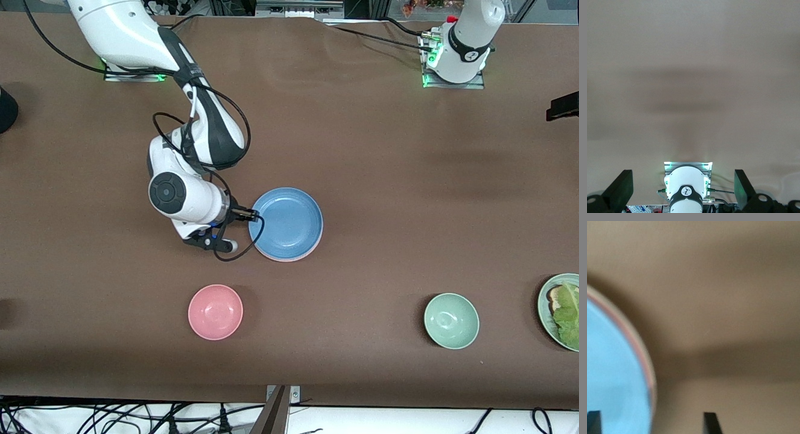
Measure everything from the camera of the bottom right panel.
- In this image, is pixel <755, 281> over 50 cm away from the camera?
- no
